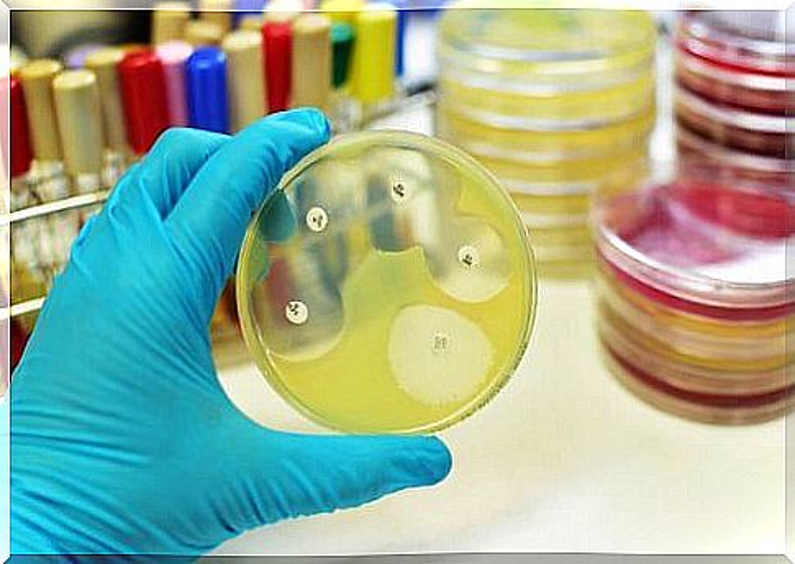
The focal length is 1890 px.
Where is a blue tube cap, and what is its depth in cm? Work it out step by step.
Position in the image: (207, 90)
Endpoints: (204, 48), (210, 130)
Size in pixels = √((210 - 204)² + (130 - 48)²) = 82 px
Physical size ≈ 3.0 cm
Depth = focal length · physical size / size in pixels = 1890 · 3.0 / 82 = 69.1 cm
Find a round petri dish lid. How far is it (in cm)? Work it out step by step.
Position in the image: (387, 286)
Endpoints: (374, 430), (400, 131)
Size in pixels = √((400 - 374)² + (430 - 131)²) = 300 px
Physical size ≈ 9.8 cm
Depth = focal length · physical size / size in pixels = 1890 · 9.8 / 300 = 61.7 cm
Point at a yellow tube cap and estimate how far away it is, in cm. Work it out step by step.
Position in the image: (110, 95)
Endpoints: (104, 48), (118, 151)
Size in pixels = √((118 - 104)² + (151 - 48)²) = 104 px
Physical size ≈ 3.8 cm
Depth = focal length · physical size / size in pixels = 1890 · 3.8 / 104 = 69.1 cm
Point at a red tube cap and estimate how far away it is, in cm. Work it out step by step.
Position in the image: (143, 99)
Endpoints: (140, 51), (146, 150)
Size in pixels = √((146 - 140)² + (150 - 51)²) = 99 px
Physical size ≈ 3.6 cm
Depth = focal length · physical size / size in pixels = 1890 · 3.6 / 99 = 68.7 cm
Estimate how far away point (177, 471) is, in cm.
60.0
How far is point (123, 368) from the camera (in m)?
0.599
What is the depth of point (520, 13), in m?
0.762
